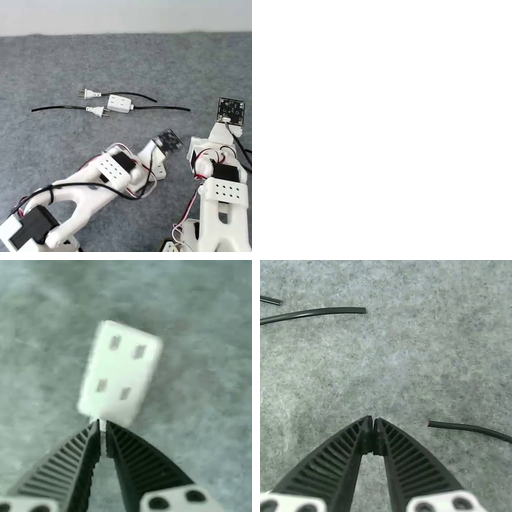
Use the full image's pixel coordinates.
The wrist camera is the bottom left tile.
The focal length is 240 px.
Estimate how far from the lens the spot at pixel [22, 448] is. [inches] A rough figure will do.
That's 5 inches.
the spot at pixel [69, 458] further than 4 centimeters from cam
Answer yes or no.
yes
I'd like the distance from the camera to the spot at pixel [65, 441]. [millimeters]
I'd estimate 104 millimeters.
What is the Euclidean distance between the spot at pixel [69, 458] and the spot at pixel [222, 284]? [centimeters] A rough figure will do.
Approximately 11 centimeters.
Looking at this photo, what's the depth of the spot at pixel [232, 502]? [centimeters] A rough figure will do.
14 centimeters from the camera.
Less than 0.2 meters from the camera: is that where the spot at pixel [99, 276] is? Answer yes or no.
yes
